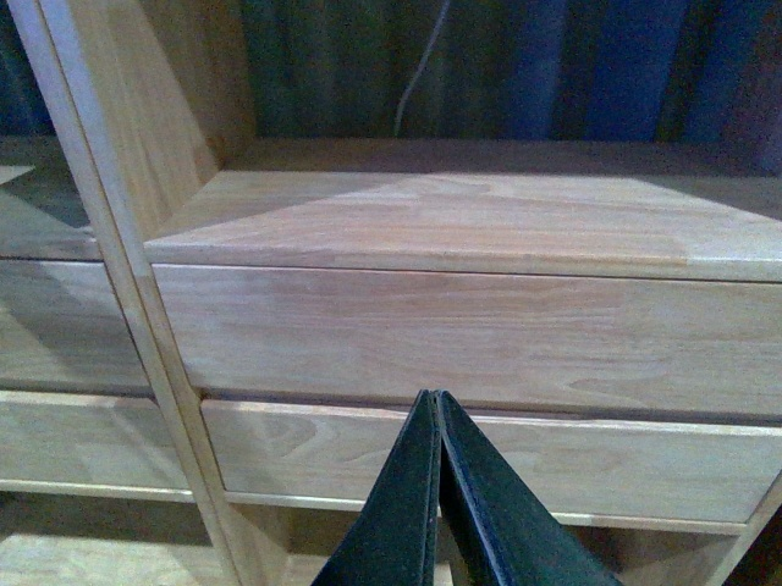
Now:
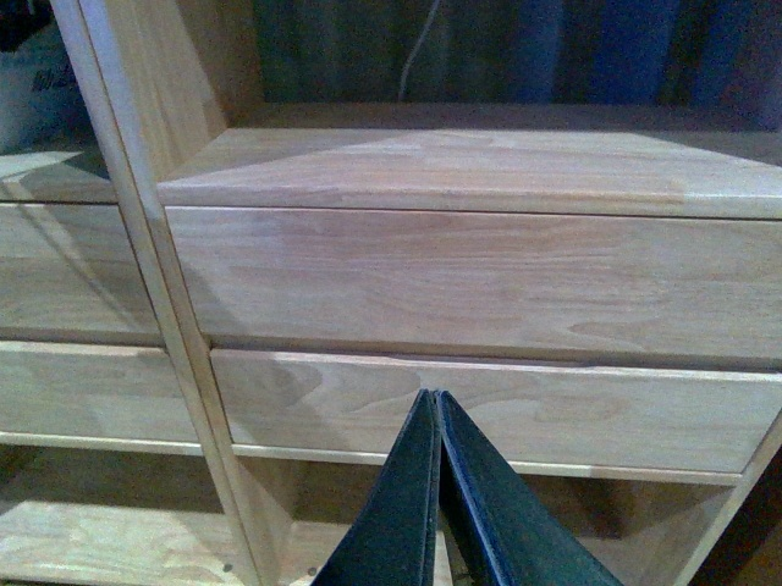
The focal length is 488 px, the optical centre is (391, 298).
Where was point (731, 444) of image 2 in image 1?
[735, 496]
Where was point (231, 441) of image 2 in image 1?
[223, 488]
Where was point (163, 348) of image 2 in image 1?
[152, 399]
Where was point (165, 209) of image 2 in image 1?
[152, 267]
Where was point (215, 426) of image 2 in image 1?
[207, 474]
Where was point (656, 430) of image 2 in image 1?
[658, 481]
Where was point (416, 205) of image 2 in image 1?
[411, 266]
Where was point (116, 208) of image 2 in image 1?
[102, 265]
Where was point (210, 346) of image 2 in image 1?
[201, 397]
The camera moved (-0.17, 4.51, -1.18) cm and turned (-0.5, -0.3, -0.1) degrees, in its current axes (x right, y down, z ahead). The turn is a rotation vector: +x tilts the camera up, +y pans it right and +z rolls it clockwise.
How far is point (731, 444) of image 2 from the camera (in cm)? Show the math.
Match in image 1: (735, 496)
Lens distortion: small
With the camera's turn undone = (735, 496) rotated by (0.5, 0.3, 0.1) degrees = (737, 492)
Parallax in y = 492 − 444 = 48 px
Pixels from centre = 492 − 298 = 194 px
Depth = (focal length × move down − pixels from centre × move ahead) ÷ parallax = (488 × 4.51 − 194 × (-1.18)) ÷ 48 = (2200.88 − (-228.92)) ÷ 48 = 2429.8 ÷ 48 = 50.6 cm
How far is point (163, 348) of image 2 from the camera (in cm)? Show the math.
Match in image 1: (152, 399)
Lens distortion: small
With the camera's turn undone = (152, 399) rotated by (0.5, 0.3, 0.1) degrees = (155, 394)
Parallax in y = 394 − 348 = 46 px
Pixels from centre = 394 − 298 = 96 px
Depth = (focal length × move down − pixels from centre × move ahead) ÷ parallax = (488 × 4.51 − 96 × (-1.18)) ÷ 46 = (2200.88 − (-113.28)) ÷ 46 = 2314.16 ÷ 46 = 50.3 cm
